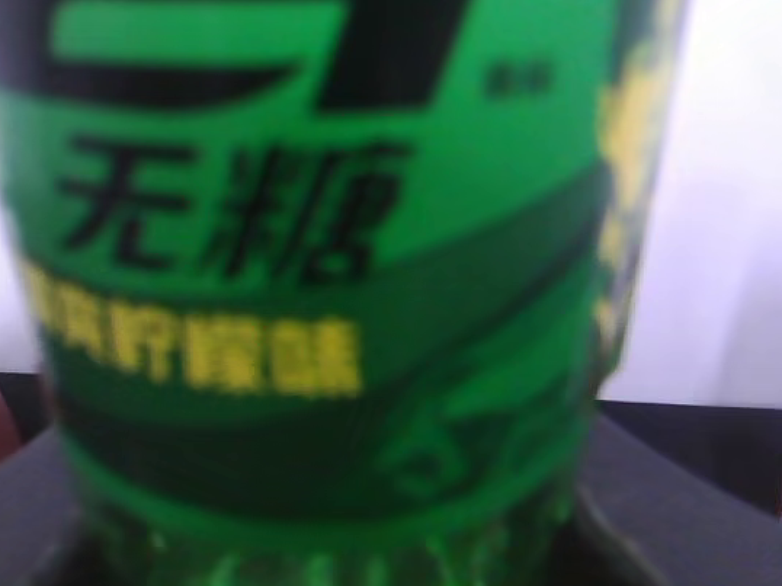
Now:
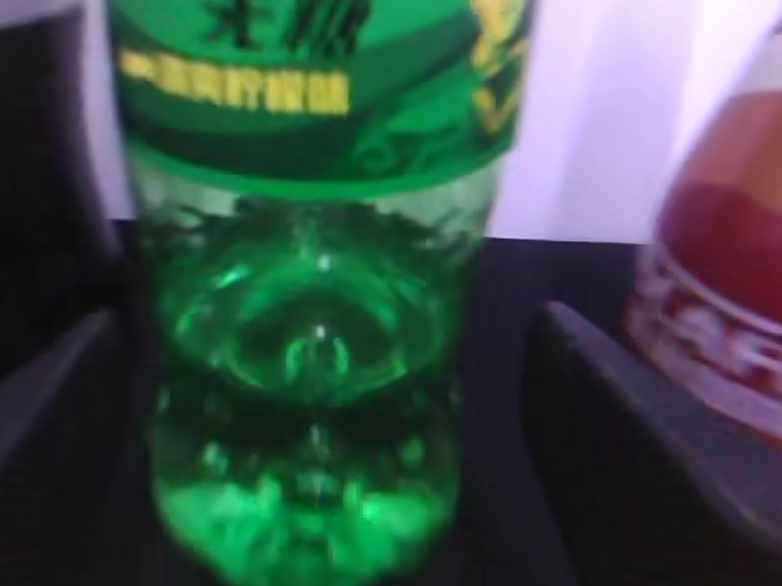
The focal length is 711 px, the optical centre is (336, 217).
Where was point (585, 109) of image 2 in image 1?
[733, 300]
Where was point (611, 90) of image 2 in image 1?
[753, 287]
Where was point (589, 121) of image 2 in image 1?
[736, 307]
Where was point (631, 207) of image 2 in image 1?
[774, 364]
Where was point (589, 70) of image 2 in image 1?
[735, 274]
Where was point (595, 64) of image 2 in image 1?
[739, 270]
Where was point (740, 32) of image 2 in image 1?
out of view
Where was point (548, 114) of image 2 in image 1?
[703, 303]
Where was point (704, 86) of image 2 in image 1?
out of view
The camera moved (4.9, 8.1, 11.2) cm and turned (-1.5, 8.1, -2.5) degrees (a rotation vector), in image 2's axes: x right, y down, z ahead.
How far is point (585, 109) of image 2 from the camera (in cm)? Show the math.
Match in image 1: (733, 300)
Lens distortion: small
Without the rotation = (733, 300) rotated by (1.5, -8.1, 2.5) degrees = (606, 290)
Disparity in y = 290 - 109 = 181 px
Pixels from centre = 290 - 217 = 73 px
Depth = (focal length × move down - pixels from centre × move ahead) / disparity = (711 × 8.1 - 73 × 11.2) / 181 = (5759.1 - 817.6) / 181 = 4941.5 / 181 = 27.3 cm
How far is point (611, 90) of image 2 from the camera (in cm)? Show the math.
Match in image 1: (753, 287)
Lens distortion: small
Without the rotation = (753, 287) rotated by (1.5, -8.1, 2.5) degrees = (624, 279)
Disparity in y = 279 - 90 = 189 px
Pixels from centre = 279 - 217 = 62 px
Depth = (focal length × move down - pixels from centre × move ahead) / disparity = (711 × 8.1 - 62 × 11.2) / 189 = (5759.1 - 694.4) / 189 = 5064.7 / 189 = 26.8 cm
